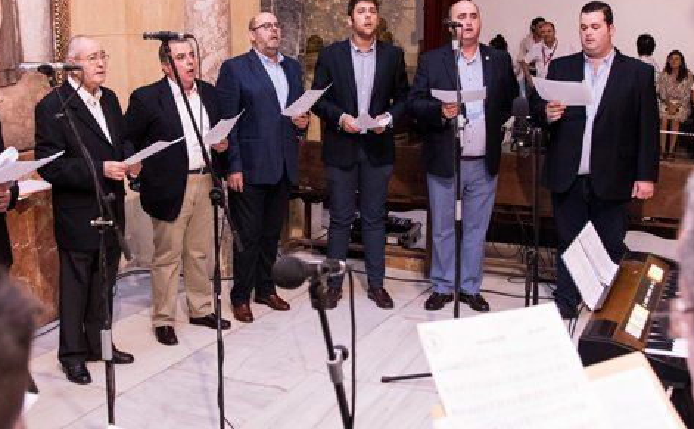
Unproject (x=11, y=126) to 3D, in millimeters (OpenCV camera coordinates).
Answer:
(-2103, -553, 5794)

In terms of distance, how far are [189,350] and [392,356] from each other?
1.20 m

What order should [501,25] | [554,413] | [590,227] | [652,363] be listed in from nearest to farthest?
[554,413] < [652,363] < [590,227] < [501,25]

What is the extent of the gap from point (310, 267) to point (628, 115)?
3911mm

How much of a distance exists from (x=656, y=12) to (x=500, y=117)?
8.24 metres

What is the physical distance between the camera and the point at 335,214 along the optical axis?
20.7ft

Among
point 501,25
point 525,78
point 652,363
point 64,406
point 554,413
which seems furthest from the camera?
point 501,25

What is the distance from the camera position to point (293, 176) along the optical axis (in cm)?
616

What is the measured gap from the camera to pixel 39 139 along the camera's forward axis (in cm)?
491

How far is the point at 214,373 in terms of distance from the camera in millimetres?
5252

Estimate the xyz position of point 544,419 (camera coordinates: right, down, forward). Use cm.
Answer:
(34, 35, 165)

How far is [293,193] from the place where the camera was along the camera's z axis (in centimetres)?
744

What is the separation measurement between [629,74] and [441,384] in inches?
167

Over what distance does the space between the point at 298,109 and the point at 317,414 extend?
5.88 ft

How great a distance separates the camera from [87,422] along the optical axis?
4.61 m

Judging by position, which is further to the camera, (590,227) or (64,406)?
(64,406)

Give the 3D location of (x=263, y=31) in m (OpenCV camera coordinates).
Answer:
(-0.54, -1.18, 5.98)

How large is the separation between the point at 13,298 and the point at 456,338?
100 centimetres

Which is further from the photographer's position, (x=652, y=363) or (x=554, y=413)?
(x=652, y=363)

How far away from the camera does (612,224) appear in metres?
5.63

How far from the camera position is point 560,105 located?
5.44m

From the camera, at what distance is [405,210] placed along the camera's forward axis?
7.47 metres

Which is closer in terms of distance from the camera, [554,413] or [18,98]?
[554,413]
